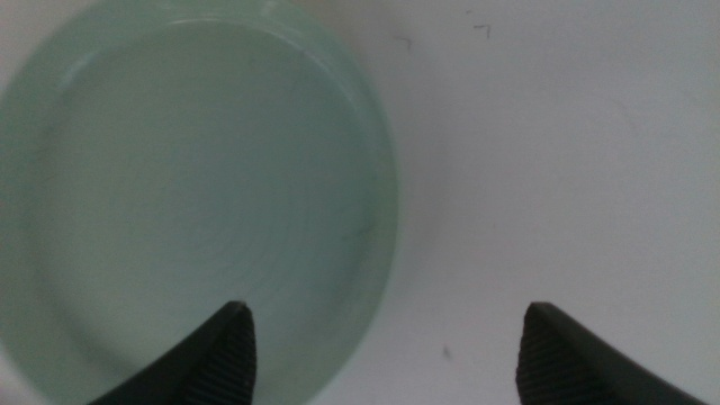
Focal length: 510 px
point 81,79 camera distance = 23 cm
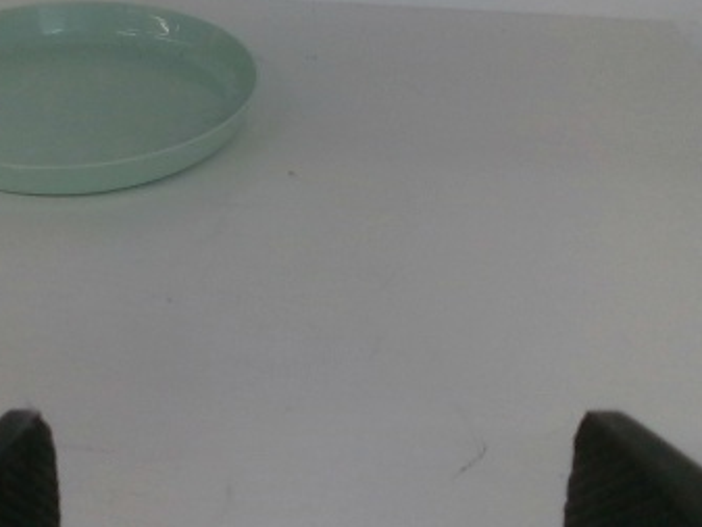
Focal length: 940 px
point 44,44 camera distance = 51 cm
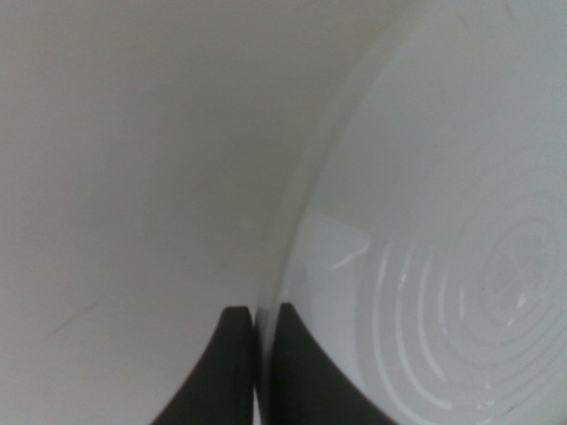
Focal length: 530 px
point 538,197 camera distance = 16 cm
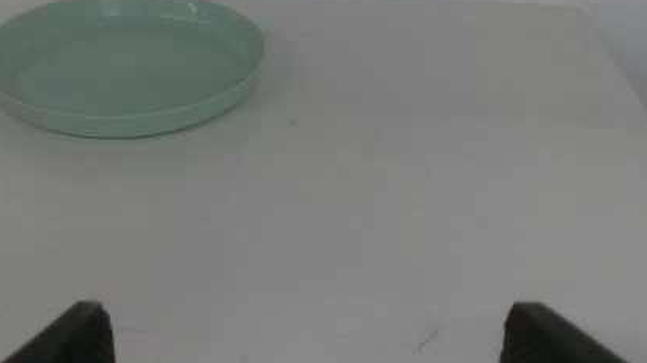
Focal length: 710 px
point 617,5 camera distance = 62 cm
